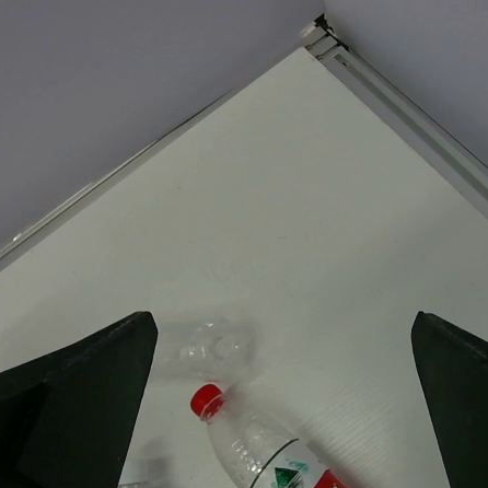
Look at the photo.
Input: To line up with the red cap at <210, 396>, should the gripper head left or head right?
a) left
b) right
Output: a)
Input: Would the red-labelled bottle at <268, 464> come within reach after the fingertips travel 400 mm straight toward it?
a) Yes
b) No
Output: a)
